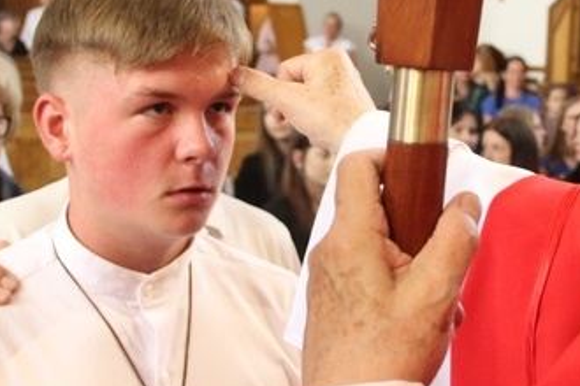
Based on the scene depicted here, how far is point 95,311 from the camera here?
2074mm

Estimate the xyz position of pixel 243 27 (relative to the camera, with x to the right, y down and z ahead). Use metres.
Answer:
(-0.08, -0.28, 2.16)

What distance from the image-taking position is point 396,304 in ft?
4.27

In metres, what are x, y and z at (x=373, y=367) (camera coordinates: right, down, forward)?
(0.09, 0.18, 1.32)

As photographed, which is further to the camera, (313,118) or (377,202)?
(313,118)

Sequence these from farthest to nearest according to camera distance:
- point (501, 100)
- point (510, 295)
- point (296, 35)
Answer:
point (296, 35) > point (501, 100) > point (510, 295)

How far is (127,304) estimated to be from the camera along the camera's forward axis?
2.12 meters

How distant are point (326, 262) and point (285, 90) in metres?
0.79

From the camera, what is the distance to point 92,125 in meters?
2.08

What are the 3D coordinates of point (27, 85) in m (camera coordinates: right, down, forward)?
(-2.76, -1.14, 13.50)

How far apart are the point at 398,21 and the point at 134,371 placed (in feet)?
3.07

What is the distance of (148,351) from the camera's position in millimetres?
2095

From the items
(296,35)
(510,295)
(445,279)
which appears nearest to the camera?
(445,279)

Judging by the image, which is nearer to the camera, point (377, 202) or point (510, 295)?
point (377, 202)

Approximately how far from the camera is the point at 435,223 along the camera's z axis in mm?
1368

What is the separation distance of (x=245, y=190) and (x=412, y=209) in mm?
4499

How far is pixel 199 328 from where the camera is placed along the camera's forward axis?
214cm

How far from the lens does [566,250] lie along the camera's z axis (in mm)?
1616

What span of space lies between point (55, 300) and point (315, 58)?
0.58m

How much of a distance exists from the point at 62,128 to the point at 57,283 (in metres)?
0.26

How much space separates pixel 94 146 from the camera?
2.07 meters

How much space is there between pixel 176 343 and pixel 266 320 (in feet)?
0.65

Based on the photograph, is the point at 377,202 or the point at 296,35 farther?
the point at 296,35
